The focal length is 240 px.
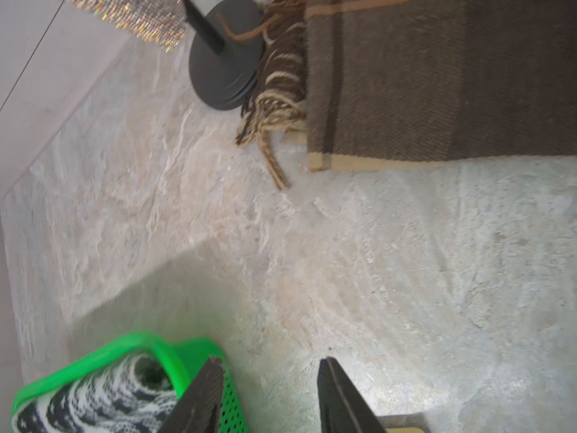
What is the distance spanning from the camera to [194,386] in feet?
0.234

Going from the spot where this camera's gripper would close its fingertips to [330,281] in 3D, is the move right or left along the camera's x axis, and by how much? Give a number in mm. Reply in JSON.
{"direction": "right", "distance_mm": 47}

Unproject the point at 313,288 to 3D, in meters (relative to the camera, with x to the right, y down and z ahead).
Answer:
(0.025, 0.069, 0.249)

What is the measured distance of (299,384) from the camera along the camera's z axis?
25.0 centimetres

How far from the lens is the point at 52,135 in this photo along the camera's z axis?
48.8 cm

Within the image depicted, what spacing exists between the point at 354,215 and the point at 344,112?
0.288 ft

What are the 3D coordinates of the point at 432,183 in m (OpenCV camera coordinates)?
(0.121, -0.025, 0.214)

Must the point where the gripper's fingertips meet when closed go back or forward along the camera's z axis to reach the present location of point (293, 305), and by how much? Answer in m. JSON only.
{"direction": "forward", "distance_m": 0.164}

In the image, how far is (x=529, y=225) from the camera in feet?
0.621

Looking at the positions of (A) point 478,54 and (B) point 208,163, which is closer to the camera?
(A) point 478,54

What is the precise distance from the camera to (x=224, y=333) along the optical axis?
0.956ft

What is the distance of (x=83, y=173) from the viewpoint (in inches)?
17.45

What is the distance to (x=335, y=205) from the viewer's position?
0.803 feet

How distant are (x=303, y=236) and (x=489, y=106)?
6.83 inches

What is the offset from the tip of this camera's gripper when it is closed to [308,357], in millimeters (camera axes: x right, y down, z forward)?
(26, 82, 154)

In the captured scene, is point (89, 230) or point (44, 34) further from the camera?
point (89, 230)

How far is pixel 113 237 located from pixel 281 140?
337 millimetres

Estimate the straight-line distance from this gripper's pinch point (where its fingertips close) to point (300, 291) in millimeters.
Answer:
163

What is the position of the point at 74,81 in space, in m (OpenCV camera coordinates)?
(-0.377, -0.221, 0.407)

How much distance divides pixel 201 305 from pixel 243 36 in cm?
30.5

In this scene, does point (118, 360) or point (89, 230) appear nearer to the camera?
point (118, 360)

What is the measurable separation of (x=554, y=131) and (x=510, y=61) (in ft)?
0.178

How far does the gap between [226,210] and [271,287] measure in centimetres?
10.4

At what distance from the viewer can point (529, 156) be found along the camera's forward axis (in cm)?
17.8

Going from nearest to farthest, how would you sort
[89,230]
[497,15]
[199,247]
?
[497,15] < [199,247] < [89,230]

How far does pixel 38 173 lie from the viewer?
51.8cm

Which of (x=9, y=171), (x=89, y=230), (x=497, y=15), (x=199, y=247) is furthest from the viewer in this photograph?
(x=9, y=171)
